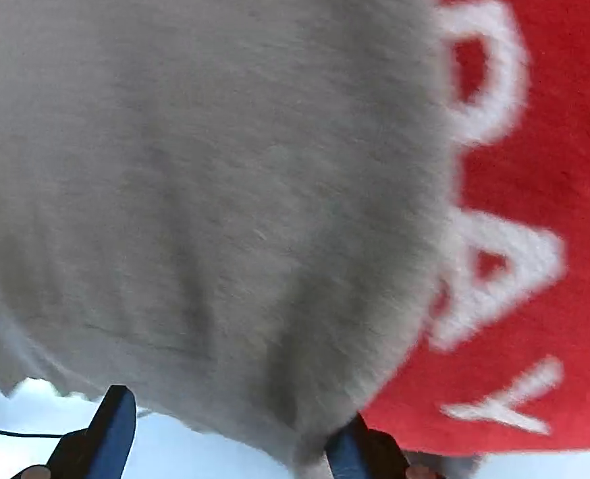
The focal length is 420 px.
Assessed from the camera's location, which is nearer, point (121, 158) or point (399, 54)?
point (399, 54)

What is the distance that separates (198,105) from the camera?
106 mm

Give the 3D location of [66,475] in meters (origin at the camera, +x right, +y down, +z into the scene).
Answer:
(-0.045, 0.047, 0.064)

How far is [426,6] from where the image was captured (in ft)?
0.264

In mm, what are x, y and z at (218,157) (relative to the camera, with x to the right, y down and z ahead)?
(-20, -22, 106)

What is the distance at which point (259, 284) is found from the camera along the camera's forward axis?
10.8cm

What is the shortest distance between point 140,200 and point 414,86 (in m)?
0.084

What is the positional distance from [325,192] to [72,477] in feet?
0.277

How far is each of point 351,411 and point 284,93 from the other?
0.080 metres

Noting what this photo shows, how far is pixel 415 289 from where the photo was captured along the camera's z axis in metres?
0.093

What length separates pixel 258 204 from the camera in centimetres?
10.4

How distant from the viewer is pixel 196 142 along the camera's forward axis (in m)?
0.108

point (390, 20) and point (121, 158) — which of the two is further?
point (121, 158)

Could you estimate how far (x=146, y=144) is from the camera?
0.378 feet

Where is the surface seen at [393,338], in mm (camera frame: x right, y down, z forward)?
(24, 23, 96)

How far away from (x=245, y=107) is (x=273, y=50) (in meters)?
0.017

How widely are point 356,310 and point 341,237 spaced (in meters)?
0.018

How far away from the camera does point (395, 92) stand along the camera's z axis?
3.46 inches

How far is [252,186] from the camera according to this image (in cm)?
10.4

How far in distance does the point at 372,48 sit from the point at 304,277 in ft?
0.190
